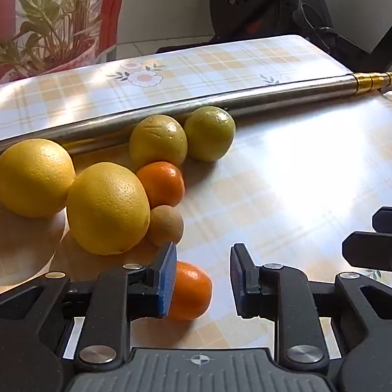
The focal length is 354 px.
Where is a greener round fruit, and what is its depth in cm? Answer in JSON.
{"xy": [209, 133], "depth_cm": 28.3}
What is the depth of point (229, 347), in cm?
19.7
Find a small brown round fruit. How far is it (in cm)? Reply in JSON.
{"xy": [166, 224], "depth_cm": 23.0}
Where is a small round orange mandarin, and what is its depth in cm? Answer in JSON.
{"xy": [190, 288], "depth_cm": 19.2}
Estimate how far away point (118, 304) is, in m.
0.08
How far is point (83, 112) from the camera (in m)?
0.33
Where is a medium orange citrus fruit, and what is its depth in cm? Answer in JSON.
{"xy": [162, 183], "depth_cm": 24.4}
